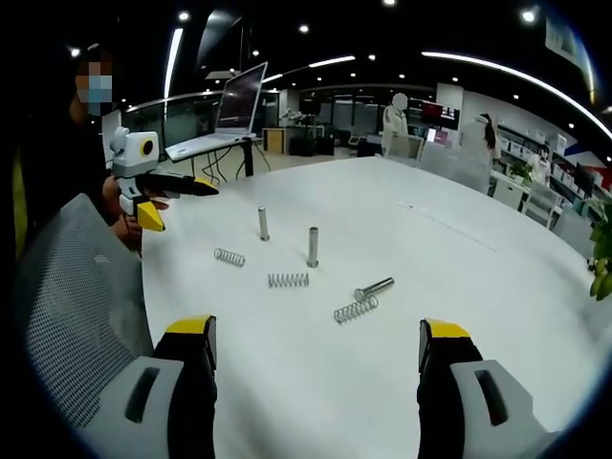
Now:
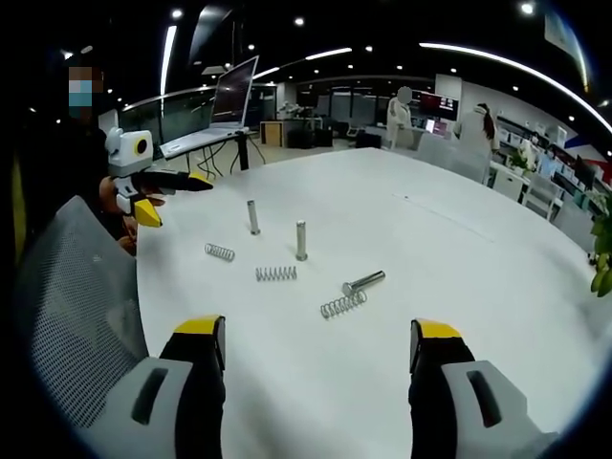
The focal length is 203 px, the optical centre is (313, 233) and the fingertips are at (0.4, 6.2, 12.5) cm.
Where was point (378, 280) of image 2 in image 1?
[388, 286]
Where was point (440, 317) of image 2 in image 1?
[448, 319]
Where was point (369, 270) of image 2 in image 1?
[378, 276]
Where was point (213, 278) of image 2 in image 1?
[223, 283]
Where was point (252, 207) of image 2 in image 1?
[263, 214]
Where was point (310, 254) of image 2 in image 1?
[320, 261]
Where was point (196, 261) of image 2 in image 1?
[203, 266]
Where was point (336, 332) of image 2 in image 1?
[345, 337]
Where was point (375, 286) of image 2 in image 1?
[385, 292]
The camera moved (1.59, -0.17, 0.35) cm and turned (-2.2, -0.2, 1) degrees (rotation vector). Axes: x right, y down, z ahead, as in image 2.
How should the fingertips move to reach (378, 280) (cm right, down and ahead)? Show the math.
Same point in image 1: (388, 286)
Lens distortion: too large to triangulate
Depth by eye ≈ 25.1 cm
Right of the camera ≈ 8.5 cm
Down from the camera ≈ 6.2 cm
Offset = (right, down, depth) − fingertips = (8.5, 6.2, 25.1) − (0.4, 6.2, 12.5) = (8.1, 0.0, 12.6) cm
Between the fingers? no
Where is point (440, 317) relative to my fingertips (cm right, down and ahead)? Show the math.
Same point in image 1: (448, 319)
Lens distortion: too large to triangulate
Depth by eye ≈ 19.4 cm
Right of the camera ≈ 15.3 cm
Down from the camera ≈ 10.2 cm
Offset = (right, down, depth) − fingertips = (15.3, 10.2, 19.4) − (0.4, 6.2, 12.5) = (14.9, 4.0, 6.9) cm
Between the fingers? no
